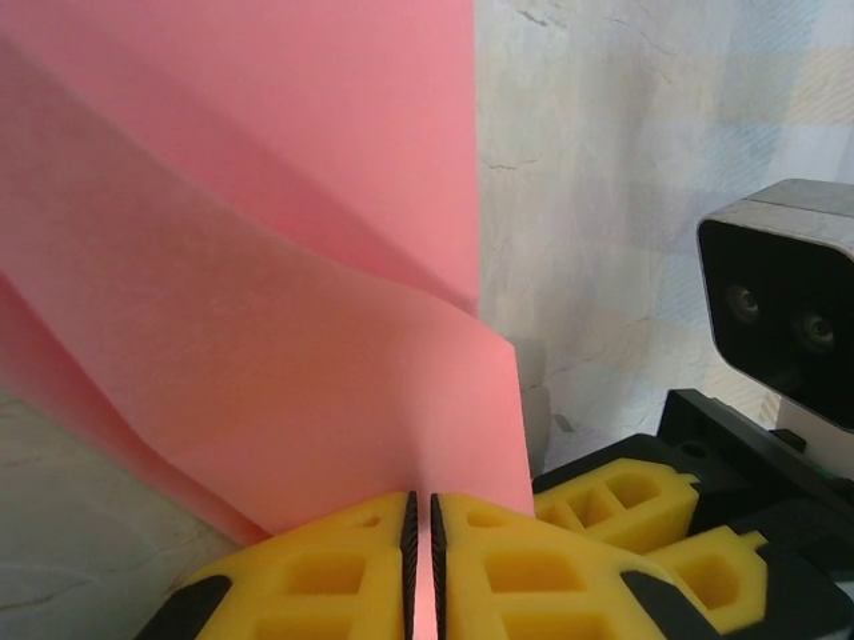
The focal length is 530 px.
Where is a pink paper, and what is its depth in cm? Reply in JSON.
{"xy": [307, 386], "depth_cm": 7.3}
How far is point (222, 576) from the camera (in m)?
0.064
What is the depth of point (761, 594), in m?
0.095
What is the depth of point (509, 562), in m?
0.071
